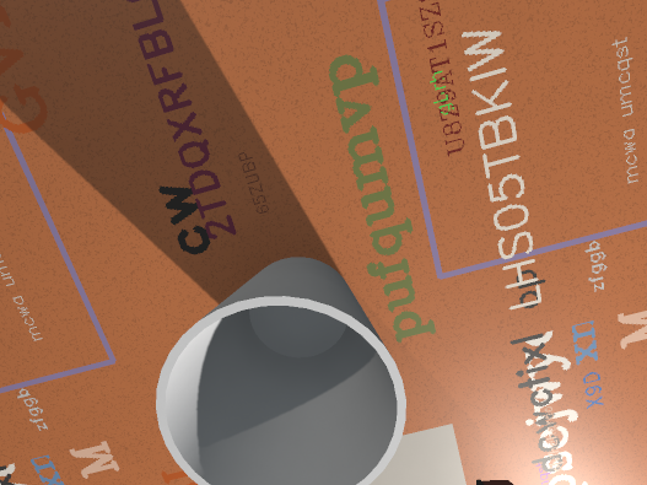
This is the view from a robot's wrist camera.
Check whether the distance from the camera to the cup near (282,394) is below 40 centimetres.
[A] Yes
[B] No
A
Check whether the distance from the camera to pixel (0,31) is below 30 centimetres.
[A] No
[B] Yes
B
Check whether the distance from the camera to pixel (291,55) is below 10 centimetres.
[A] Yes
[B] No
B
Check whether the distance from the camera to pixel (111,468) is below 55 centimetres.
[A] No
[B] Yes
B
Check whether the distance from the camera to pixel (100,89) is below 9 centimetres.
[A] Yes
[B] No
B
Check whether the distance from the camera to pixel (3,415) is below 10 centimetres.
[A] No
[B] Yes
A
